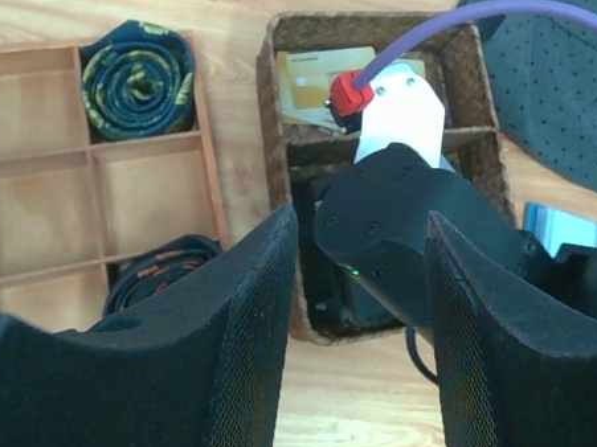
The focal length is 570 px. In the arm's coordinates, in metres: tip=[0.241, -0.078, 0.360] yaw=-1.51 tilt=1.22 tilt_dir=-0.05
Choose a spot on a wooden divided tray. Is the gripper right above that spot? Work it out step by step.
Wooden divided tray: at (74, 200)
Going straight down, the gripper lands at: (232, 303)
Offset right in the picture ≈ -0.130 m
Offset up in the picture ≈ 0.073 m
Picture right, in the arm's axes = (cos(yaw), sin(yaw)) = (cos(-1.51), sin(-1.51)) = (0.061, -0.998)
Picture up, in the arm's axes = (-sin(yaw), cos(yaw)) = (0.998, 0.061)
Move = offset right × picture right + offset up × picture up = -0.130 × (0.061, -0.998) + 0.073 × (0.998, 0.061) = (0.065, 0.134) m
Goal = tip + move = (0.241, -0.078) + (0.065, 0.134) = (0.306, 0.056) m
Length of the move = √(0.065² + 0.134²) = 0.149 m
Lined up (within 0.02 m)? 0.149 ≥ 0.02, so no
